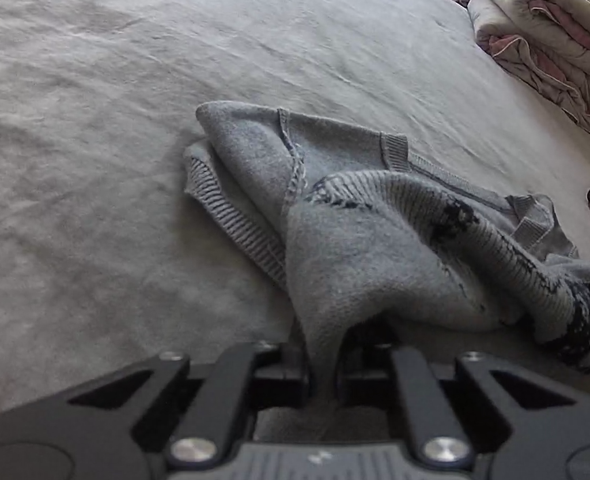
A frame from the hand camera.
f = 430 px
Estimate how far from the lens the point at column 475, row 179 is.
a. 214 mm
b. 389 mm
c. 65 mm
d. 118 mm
b
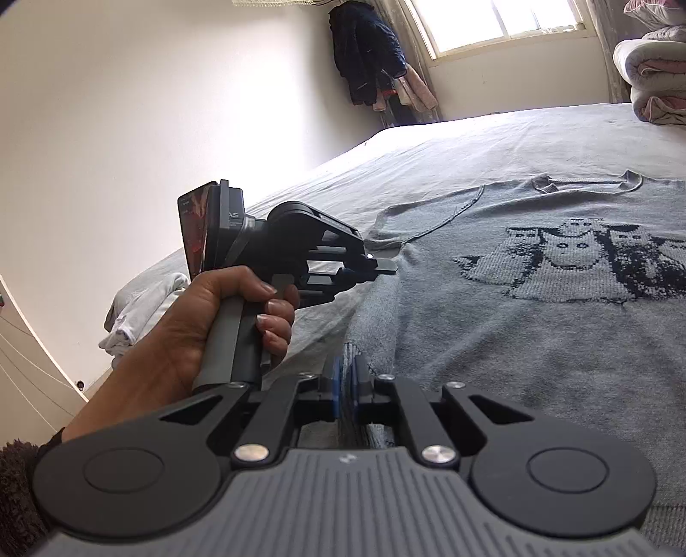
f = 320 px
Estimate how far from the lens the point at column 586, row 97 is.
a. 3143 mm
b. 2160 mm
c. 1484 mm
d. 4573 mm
c
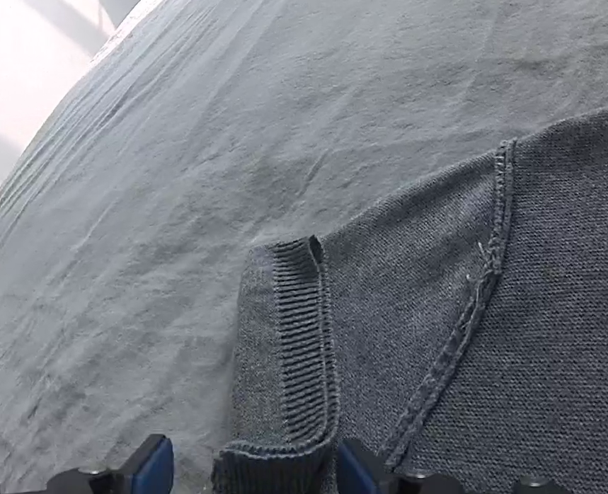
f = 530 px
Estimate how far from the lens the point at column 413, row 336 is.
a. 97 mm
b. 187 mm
b
